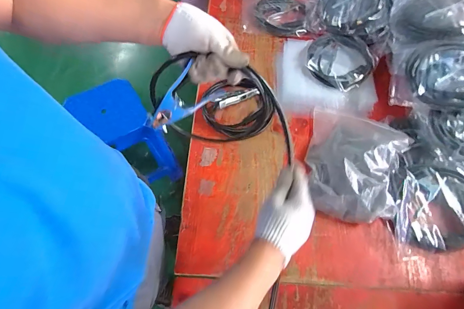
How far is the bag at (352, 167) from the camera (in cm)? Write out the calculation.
Edges: (365, 119), (341, 221)
Actual size ≈ 28.8 cm
Size in pixels = √((365 − 341)² + (221 − 119)²) = 105 px
Focal length ≈ 270 px
Distance from the camera = focal length × actual size / size in pixels = 270 × 28.8 / 105 = 74.1 cm
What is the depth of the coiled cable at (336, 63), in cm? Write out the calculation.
Edges: (305, 63), (376, 63)
Actual size ≈ 24.9 cm
Size in pixels = 376 − 305 = 71 px
Distance from the camera = focal length × actual size / size in pixels = 270 × 24.9 / 71 = 94.7 cm
